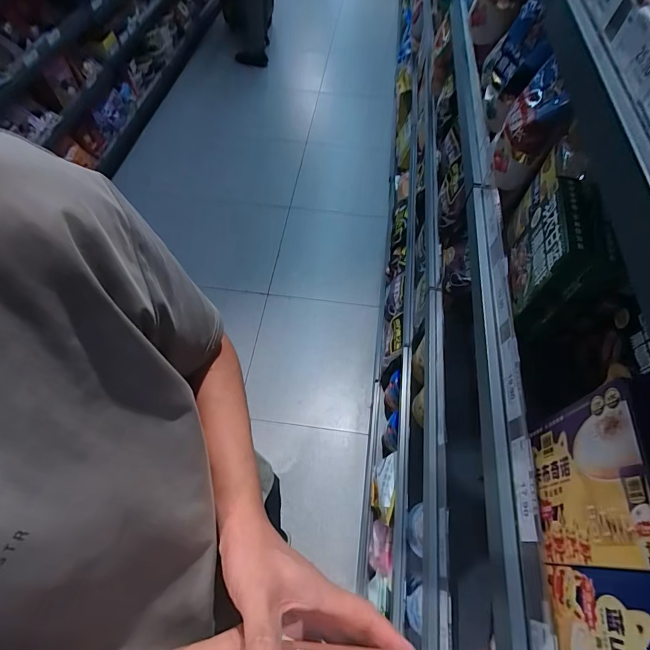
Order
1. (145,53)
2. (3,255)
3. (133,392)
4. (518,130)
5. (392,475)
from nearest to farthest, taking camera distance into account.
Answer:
(3,255)
(133,392)
(518,130)
(392,475)
(145,53)

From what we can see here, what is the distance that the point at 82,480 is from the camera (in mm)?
217

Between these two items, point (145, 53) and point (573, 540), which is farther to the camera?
point (145, 53)

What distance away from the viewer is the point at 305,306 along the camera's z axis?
5.786 ft

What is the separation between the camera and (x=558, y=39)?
479 millimetres

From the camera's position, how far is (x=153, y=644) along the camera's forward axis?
0.911 feet

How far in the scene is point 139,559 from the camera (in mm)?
249

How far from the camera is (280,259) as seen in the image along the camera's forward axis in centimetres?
187.5

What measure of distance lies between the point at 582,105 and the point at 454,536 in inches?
28.62

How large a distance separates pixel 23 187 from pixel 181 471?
0.677ft

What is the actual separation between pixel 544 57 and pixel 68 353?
679mm

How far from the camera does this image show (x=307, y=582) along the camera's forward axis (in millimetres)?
278

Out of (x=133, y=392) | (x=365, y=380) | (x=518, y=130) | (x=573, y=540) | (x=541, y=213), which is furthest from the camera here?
(x=365, y=380)

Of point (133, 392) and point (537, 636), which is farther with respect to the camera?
point (537, 636)

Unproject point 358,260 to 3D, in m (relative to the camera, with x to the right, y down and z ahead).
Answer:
(0.174, -0.335, 1.950)

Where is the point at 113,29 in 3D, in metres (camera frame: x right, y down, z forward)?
(-0.952, -1.333, 1.694)

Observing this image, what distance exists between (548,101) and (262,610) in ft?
2.153

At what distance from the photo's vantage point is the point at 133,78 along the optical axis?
1.880 m

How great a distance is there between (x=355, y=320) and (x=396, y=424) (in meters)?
0.628

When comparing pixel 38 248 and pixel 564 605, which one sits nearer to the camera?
pixel 38 248

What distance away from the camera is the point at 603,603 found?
0.279m

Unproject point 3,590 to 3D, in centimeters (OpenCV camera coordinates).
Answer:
(-15.7, 13.0, 18.4)

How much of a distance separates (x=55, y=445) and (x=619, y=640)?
0.386m
